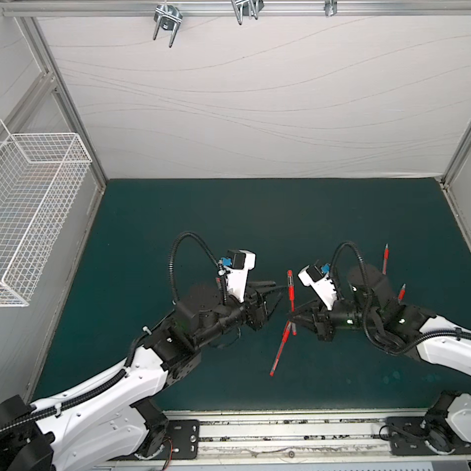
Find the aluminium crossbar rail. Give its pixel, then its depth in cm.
(8, 5), 78.7 cm
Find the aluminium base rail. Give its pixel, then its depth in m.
(227, 438), 0.765 m
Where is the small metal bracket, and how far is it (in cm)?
(331, 8), 79.7 cm
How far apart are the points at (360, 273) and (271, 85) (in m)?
0.620
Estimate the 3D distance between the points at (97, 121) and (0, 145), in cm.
36.5
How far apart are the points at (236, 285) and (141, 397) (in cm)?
23.4
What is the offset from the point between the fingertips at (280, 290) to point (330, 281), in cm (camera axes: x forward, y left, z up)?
-3.4, -9.6, 2.6
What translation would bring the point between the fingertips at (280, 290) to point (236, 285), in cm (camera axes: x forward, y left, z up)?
-7.5, 8.6, 2.6
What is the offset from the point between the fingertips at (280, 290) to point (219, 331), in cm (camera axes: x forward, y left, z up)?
-9.9, 11.5, -5.3
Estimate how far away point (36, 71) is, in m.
0.923
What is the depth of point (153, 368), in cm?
55.4
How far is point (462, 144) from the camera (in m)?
1.154
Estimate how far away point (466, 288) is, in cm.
98.9
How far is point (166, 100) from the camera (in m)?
1.035
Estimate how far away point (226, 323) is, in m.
0.655
